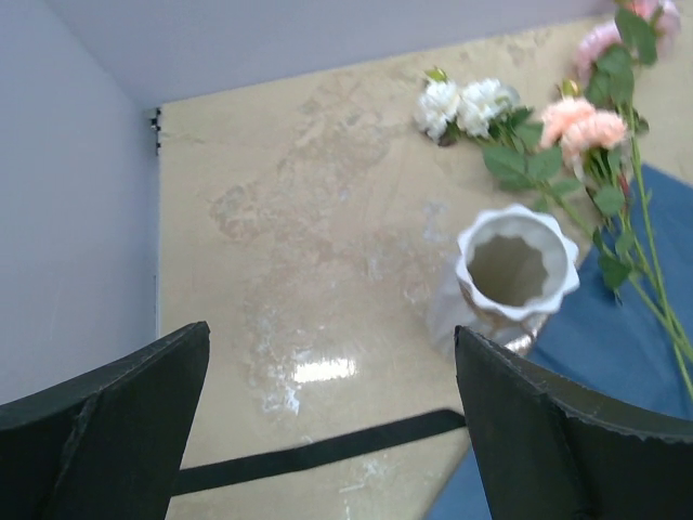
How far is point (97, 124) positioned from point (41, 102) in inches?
3.49

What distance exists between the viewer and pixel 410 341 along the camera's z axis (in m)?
0.474

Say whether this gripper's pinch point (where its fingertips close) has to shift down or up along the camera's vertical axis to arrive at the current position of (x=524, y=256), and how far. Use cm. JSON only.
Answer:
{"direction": "up", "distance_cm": 2.9}

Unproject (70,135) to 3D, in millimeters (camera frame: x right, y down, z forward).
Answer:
(-310, -140, 458)

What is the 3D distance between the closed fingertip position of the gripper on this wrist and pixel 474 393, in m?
0.052

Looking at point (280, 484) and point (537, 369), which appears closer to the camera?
point (537, 369)

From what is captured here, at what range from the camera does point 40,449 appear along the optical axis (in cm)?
6.7

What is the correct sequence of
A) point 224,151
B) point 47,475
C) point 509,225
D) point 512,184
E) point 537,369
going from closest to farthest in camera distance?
point 47,475, point 537,369, point 509,225, point 512,184, point 224,151

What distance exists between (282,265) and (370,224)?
0.395 feet

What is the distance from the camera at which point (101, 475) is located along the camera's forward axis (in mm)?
83

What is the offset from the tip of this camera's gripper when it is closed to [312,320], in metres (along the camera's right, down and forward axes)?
(-0.040, 0.042, 0.345)

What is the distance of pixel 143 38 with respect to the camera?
1.705 ft

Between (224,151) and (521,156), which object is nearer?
(521,156)

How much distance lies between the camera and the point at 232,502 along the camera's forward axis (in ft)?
1.449

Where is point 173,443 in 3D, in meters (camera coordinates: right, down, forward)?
(-0.050, 0.050, 0.117)

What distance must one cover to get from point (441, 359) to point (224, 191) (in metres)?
0.349

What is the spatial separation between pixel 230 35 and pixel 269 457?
0.511 metres

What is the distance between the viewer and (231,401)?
0.475 m

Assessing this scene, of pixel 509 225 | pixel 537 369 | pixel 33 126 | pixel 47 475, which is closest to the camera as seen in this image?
pixel 47 475

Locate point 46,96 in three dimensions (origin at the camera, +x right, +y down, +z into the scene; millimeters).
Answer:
(-317, -172, 431)

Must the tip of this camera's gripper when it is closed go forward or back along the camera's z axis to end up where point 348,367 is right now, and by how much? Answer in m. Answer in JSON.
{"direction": "forward", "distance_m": 0.324}

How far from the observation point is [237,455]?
45.6cm

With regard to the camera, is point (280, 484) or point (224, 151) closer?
point (280, 484)

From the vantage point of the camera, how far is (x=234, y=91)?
0.611 metres

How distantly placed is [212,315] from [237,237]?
10.3cm

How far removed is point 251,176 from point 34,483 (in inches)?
20.75

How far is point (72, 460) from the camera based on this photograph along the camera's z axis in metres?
0.074
